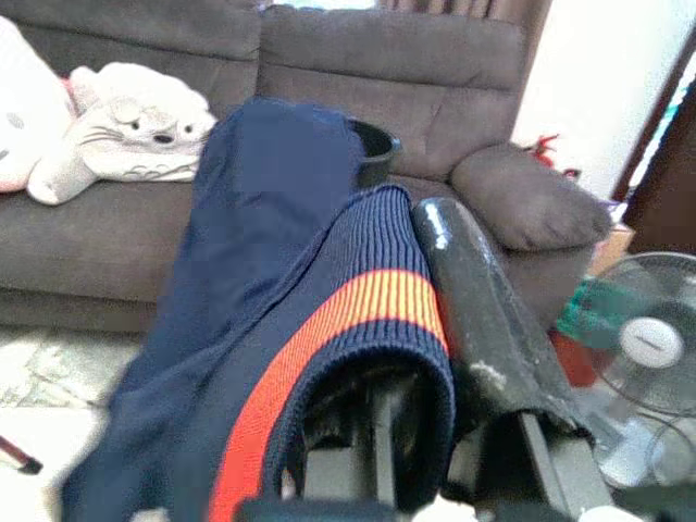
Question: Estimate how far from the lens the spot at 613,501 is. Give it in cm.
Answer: It's about 7.3 cm away.

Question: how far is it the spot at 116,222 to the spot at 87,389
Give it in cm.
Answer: ~42.6 cm

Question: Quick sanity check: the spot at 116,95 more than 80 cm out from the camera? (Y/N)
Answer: Y

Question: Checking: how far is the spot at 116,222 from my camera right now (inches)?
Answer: Roughly 38.7 in from the viewpoint.

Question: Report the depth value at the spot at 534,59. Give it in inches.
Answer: The depth is 55.6 in.

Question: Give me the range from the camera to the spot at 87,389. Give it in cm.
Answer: Close to 107.1 cm.

